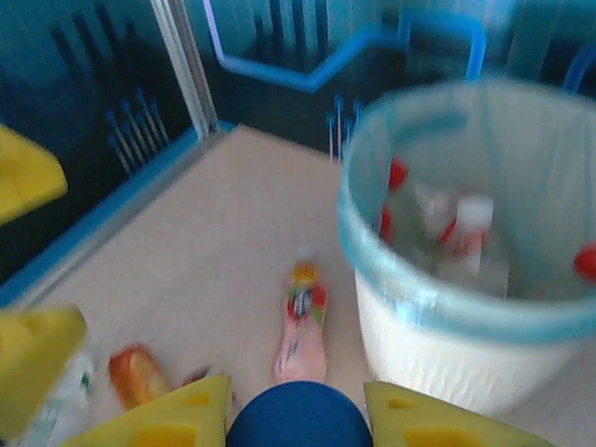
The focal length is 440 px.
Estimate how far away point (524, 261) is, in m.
0.447
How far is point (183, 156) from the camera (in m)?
0.955
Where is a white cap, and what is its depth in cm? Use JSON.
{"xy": [476, 207], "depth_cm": 40.2}
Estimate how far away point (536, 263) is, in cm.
43.5
